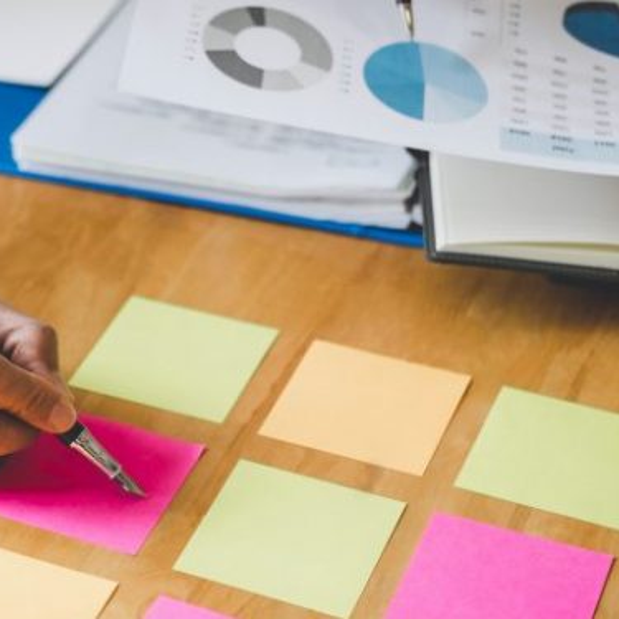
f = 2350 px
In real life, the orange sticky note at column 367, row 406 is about 7.0 centimetres long.
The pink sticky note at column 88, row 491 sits 90.2 centimetres from the camera.
